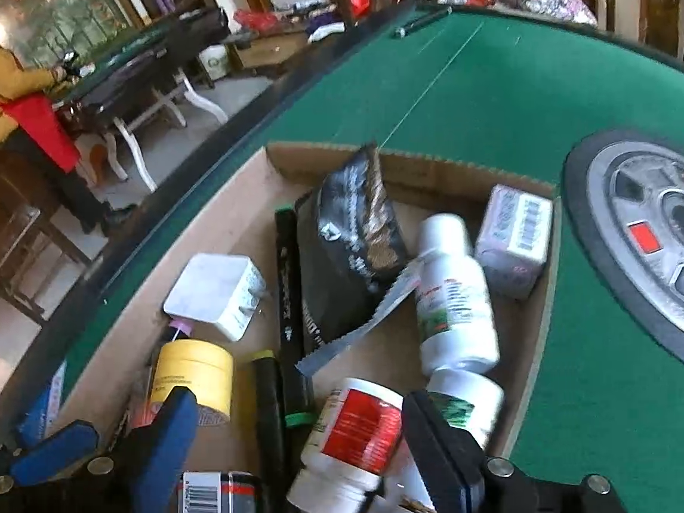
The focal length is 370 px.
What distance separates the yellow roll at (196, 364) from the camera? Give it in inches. Close to 6.3 inches.
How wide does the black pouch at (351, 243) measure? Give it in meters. Something like 0.051 meters.
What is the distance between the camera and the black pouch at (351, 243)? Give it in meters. 0.164 meters.
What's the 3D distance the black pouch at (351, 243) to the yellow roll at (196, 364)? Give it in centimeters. Roughly 8.9 centimeters in a straight line.
